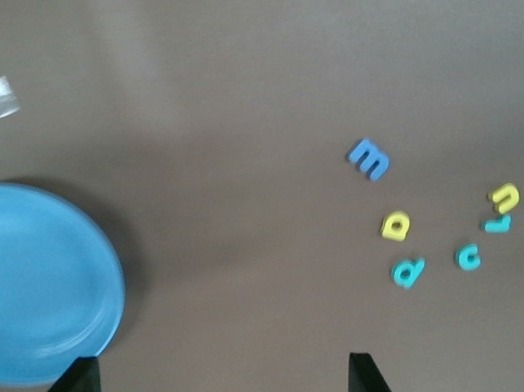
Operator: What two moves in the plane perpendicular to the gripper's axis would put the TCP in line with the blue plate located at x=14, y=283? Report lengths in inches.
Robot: 8.5 inches to the left and 1.3 inches down.
